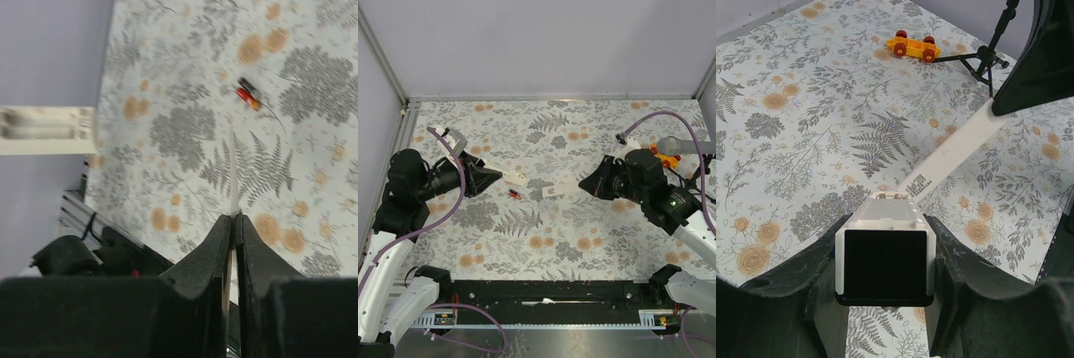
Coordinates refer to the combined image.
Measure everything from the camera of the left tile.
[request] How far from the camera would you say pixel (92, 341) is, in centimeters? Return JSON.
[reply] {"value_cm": 3.2}
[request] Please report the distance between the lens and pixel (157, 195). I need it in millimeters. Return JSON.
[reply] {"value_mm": 562}
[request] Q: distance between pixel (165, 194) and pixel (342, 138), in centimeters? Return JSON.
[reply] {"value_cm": 30.6}
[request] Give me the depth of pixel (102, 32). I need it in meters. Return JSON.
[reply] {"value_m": 0.744}
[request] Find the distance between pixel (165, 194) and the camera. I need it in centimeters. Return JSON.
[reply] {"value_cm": 54.8}
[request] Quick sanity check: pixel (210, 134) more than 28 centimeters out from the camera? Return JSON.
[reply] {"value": true}
